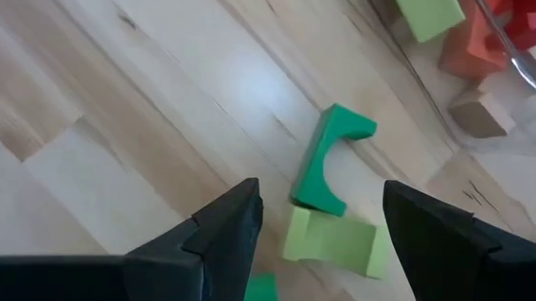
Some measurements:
Q: Relative to the photo, should the green arch seen at (x=315, y=168) be pushed down or up so it arrives at the light green block seen at (x=333, y=241)?
A: down
Q: Would a 3.7 cm advance along the gripper axis leave the fingertips short of the level of the light green block seen at (x=333, y=241)? (yes/no)
A: yes
Q: Would a 15 cm advance of the gripper push its fingertips past the spot where they're even with the green arch seen at (x=315, y=168)? (yes/no)
A: yes
